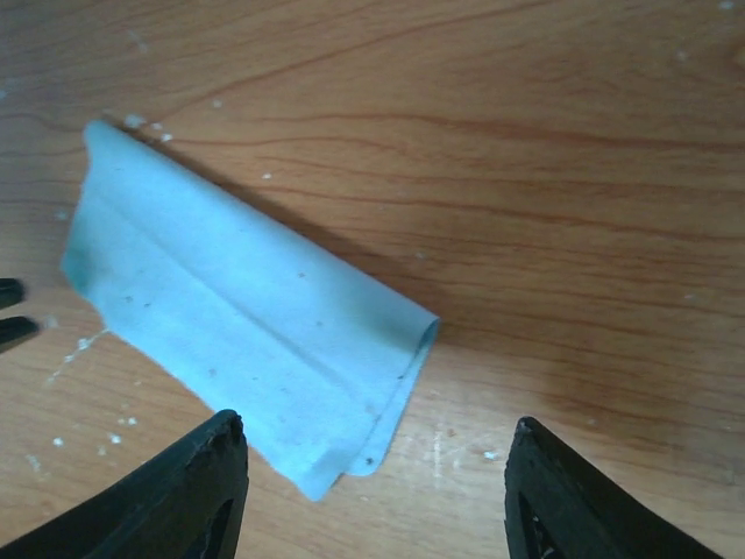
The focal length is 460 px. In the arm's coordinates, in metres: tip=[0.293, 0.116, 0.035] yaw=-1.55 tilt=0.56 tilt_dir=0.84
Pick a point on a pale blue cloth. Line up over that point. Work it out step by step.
Pale blue cloth: pixel (275, 331)
Going straight down, the gripper lands at: (423, 389)
Offset right in the image ≈ -0.047 m
Offset up in the image ≈ 0.012 m
Image right, in the arm's axes = (cos(yaw), sin(yaw)) = (cos(-1.55), sin(-1.55)) = (0.021, -1.000)
Image up, in the arm's axes = (-sin(yaw), cos(yaw)) = (1.000, 0.021)
Move = offset right * image right + offset up * image up = -0.047 * (0.021, -1.000) + 0.012 * (1.000, 0.021) = (0.011, 0.047) m
Goal = tip + move = (0.293, 0.116) + (0.011, 0.047) = (0.304, 0.163) m
Length of the move = sqrt(0.011^2 + 0.047^2) = 0.048 m
Lined up before the move (within 0.02 m)? 0.048 >= 0.02, so no
